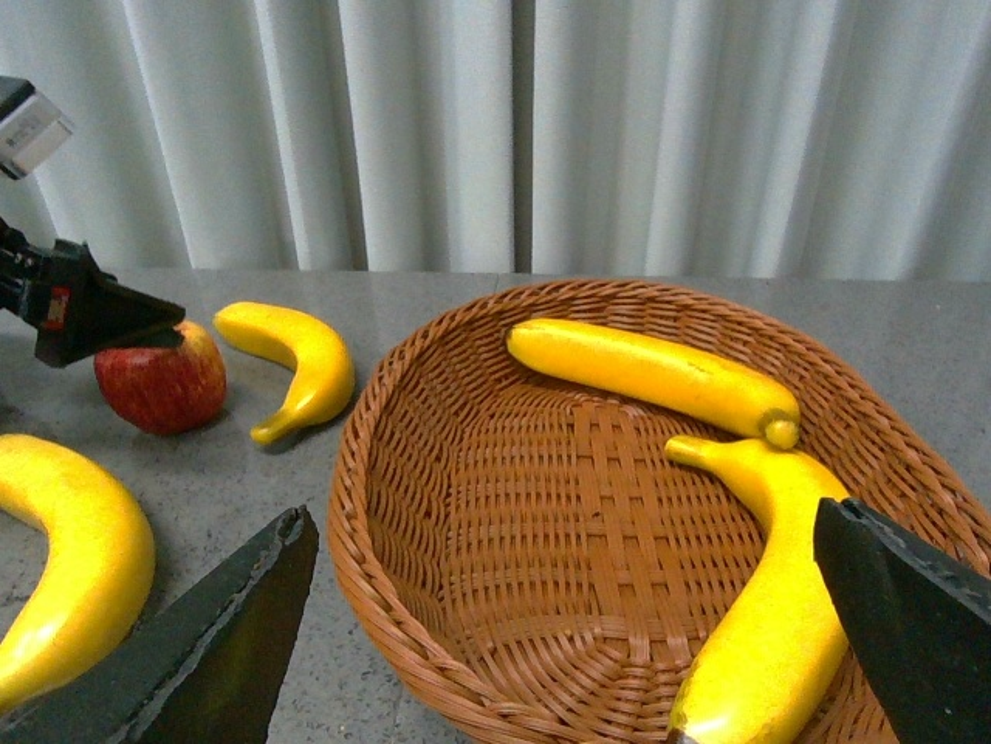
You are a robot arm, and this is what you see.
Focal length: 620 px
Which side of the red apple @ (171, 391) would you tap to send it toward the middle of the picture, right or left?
left
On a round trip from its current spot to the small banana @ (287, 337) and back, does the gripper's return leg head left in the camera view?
no
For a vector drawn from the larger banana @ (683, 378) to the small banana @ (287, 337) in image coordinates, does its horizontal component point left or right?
left
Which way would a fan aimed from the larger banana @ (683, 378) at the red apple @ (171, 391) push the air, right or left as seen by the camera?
left
